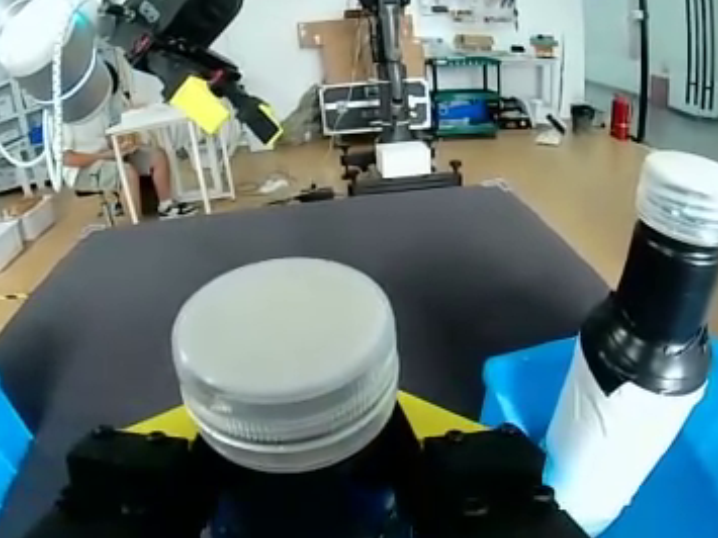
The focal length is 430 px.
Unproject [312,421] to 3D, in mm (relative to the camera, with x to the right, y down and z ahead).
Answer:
(-8, 27, 71)

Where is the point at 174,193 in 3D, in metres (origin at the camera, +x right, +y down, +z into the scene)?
(-1.233, -0.505, 2.661)

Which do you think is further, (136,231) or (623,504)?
(136,231)

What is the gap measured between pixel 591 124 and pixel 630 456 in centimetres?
456.3

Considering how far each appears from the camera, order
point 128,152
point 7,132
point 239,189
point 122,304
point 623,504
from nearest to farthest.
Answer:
point 623,504
point 122,304
point 128,152
point 239,189
point 7,132

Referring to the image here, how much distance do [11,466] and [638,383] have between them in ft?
1.24

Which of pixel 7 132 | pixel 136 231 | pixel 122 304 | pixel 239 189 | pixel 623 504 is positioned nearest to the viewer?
pixel 623 504

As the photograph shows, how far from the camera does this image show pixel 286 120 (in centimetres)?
391.8

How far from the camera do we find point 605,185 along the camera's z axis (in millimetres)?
2573

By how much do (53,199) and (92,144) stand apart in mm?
1783

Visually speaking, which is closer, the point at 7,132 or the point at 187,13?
the point at 187,13

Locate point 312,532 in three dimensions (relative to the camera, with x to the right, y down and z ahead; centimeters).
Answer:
(-0.9, 5.9, 8.2)

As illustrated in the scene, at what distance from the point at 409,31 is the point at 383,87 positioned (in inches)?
55.79

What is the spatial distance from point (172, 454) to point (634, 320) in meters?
0.15

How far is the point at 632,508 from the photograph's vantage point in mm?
192

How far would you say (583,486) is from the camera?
0.16 meters

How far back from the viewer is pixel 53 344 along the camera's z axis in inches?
14.09

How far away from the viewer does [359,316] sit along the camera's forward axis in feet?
0.26

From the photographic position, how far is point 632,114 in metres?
3.46

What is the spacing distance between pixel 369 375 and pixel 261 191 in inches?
115.68

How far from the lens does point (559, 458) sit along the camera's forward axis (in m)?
0.17

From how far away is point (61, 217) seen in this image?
282.5 cm

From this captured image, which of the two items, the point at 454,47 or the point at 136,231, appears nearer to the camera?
the point at 136,231
